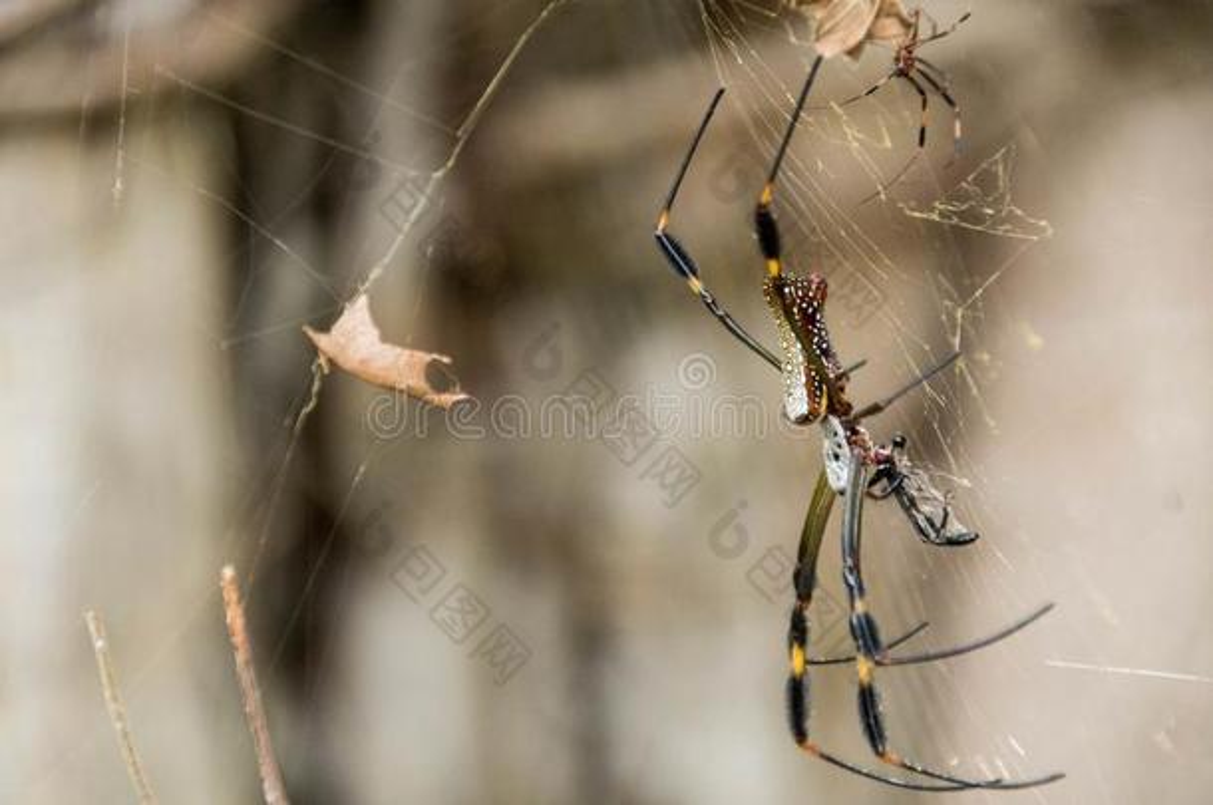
1. depth of the curled leaf near (x=380, y=356)
(1) 13.3 cm (2) 24.1 cm
(2)
2. how long is the thing, the curled leaf near (x=380, y=356)
(1) 5.8 cm (2) 2.7 cm
(2)
